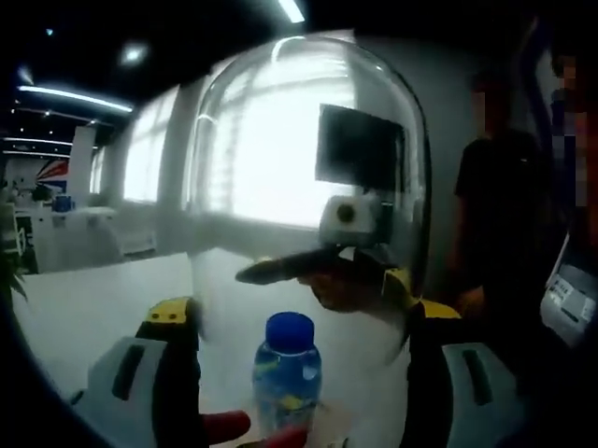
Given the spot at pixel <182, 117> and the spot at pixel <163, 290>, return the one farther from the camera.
spot at pixel <182, 117>
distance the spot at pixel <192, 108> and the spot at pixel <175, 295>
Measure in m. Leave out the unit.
2.51
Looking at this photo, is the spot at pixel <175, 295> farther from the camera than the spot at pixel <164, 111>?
No.
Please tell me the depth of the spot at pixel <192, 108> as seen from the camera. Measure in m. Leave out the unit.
2.03
